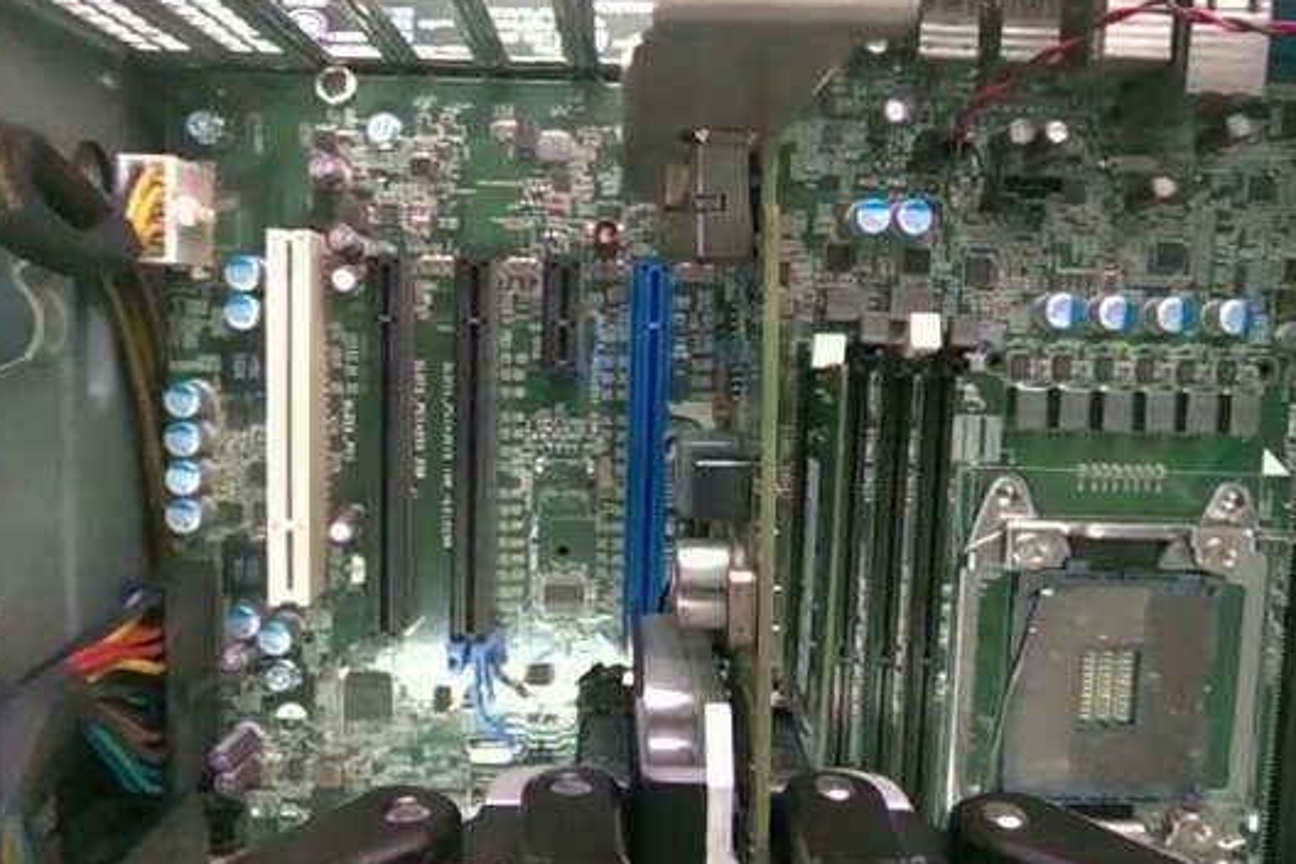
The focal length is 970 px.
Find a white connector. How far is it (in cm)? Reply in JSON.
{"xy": [293, 303], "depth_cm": 21.8}
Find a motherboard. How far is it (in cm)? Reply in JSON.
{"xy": [445, 364], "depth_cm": 23.0}
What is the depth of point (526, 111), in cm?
22.6
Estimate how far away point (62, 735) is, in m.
0.182
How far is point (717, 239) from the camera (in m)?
0.120
